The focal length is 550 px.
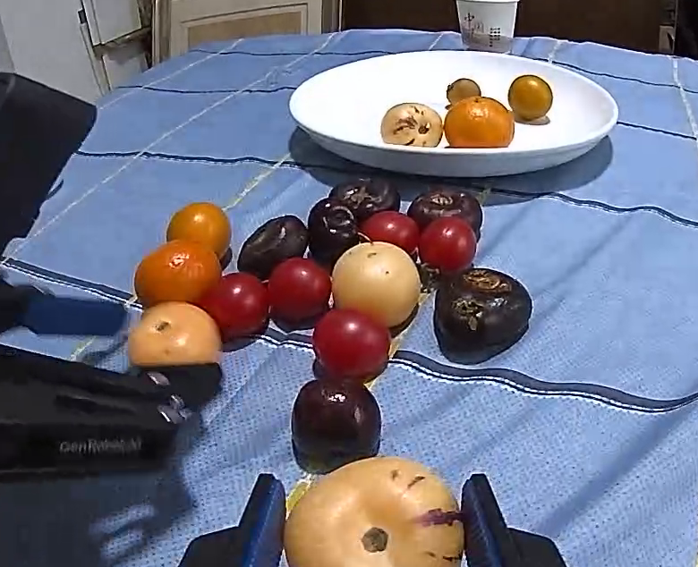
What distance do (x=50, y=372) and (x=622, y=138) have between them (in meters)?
0.435

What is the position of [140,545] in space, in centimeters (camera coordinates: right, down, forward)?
(-7.6, 9.1, 17.1)

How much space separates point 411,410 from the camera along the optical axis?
0.695ft

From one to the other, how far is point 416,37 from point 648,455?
0.670 metres

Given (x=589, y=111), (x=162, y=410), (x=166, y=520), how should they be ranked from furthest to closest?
(x=589, y=111), (x=166, y=520), (x=162, y=410)

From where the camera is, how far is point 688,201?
31.9 centimetres

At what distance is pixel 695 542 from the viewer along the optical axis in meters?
0.144

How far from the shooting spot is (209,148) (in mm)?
456

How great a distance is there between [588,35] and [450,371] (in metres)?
1.293

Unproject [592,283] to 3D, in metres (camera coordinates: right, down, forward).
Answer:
(0.124, -0.002, 0.262)

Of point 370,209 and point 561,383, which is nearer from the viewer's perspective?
point 561,383

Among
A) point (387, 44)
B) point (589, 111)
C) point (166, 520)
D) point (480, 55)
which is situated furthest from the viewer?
point (387, 44)

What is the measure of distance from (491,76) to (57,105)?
44.9 centimetres

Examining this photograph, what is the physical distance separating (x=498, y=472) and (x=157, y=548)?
0.125 m

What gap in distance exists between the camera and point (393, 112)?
1.161ft

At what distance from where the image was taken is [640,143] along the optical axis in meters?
0.397

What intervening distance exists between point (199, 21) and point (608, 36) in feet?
3.783

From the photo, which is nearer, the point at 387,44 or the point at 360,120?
the point at 360,120

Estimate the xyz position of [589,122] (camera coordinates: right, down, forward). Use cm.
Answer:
(18.3, -12.9, 38.7)

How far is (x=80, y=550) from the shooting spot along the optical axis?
0.170 m

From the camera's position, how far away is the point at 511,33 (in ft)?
1.823

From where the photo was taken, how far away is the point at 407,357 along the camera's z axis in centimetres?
23.5

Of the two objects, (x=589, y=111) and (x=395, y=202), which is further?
(x=589, y=111)
